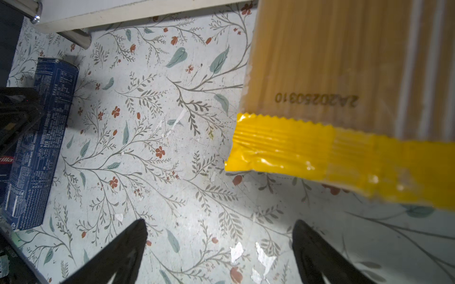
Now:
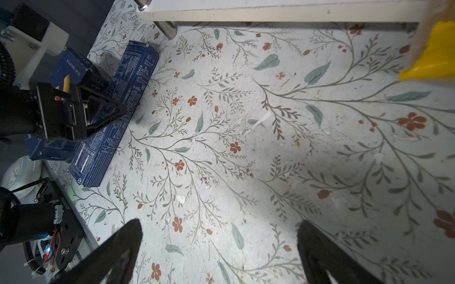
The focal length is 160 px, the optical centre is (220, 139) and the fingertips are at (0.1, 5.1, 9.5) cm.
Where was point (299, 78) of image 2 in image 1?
[205, 69]
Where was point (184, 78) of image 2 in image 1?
[105, 88]
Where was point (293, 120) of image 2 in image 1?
[205, 113]
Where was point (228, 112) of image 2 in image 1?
[149, 117]
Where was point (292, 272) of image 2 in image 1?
[221, 261]
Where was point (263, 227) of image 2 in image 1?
[193, 225]
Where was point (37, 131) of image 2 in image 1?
out of view
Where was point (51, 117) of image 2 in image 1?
out of view
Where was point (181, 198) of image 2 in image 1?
[120, 215]
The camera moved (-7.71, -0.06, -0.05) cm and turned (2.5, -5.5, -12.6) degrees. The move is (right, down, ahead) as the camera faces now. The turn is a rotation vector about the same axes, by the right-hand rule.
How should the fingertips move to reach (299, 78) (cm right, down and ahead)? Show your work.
Match in image 1: (205, 69)
Lens distortion: small
With the camera's turn undone = (205, 69) rotated by (-2.5, 5.5, 12.6) degrees = (235, 77)
Disparity in x = 235 - 299 = -64 px
Pixels from centre = 235 - 220 = 15 px
Depth = (focal length × move right - pixels from centre × move ahead) / disparity = (160 × (-7.71) - 15 × (-0.05)) / (-64) = (-1233.6 - (-0.75)) / (-64) = -1232.85 / (-64) = 19.3 cm
Right of the camera ≈ 9.7 cm
Down from the camera ≈ -6.8 cm
Offset = (right, down, depth) - fingertips = (9.7, -6.8, 19.3) - (0.1, 5.1, 9.5) = (9.6, -11.9, 9.8) cm
Between the fingers? no
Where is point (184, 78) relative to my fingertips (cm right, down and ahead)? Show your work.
Match in image 1: (105, 88)
Lens distortion: small
With the camera's turn undone = (105, 88) rotated by (-2.5, 5.5, 12.6) degrees = (140, 78)
Disparity in x = 140 - 184 = -44 px
Pixels from centre = 140 - 220 = -80 px
Depth = (focal length × move right - pixels from centre × move ahead) / disparity = (160 × (-7.71) - (-80) × (-0.05)) / (-44) = (-1233.6 - 4) / (-44) = -1237.6 / (-44) = 28.1 cm
Right of the camera ≈ -6.3 cm
Down from the camera ≈ -10.0 cm
Offset = (right, down, depth) - fingertips = (-6.3, -10.0, 28.1) - (0.1, 5.1, 9.5) = (-6.4, -15.1, 18.6) cm
Between the fingers? no
